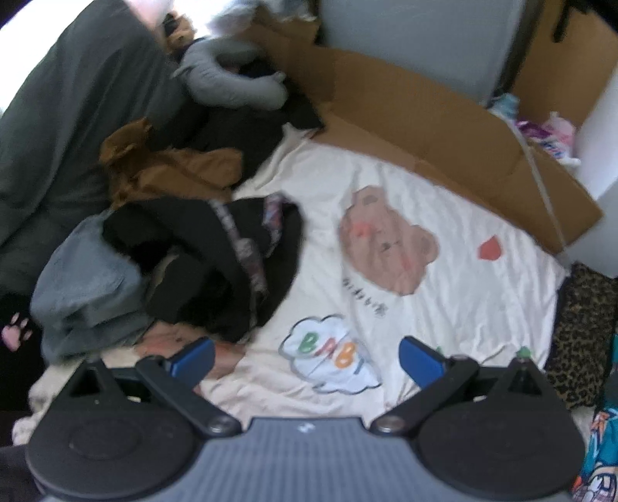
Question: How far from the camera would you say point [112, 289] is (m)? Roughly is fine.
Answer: 0.40

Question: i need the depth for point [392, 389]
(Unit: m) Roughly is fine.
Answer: 0.42

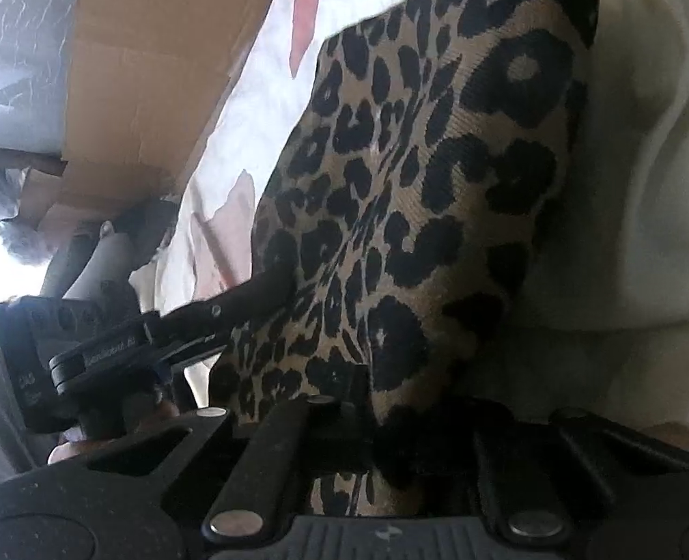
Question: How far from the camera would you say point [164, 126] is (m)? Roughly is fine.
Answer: 0.71

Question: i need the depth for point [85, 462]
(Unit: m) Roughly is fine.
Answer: 0.07

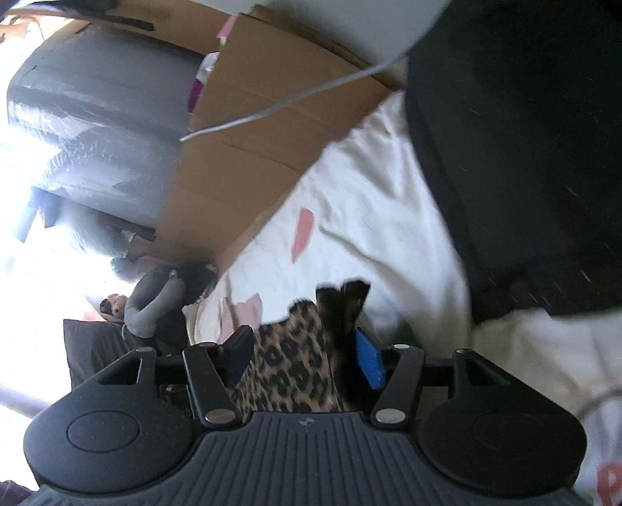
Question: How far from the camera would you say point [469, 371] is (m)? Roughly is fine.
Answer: 0.07

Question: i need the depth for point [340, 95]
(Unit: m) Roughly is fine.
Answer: 0.33

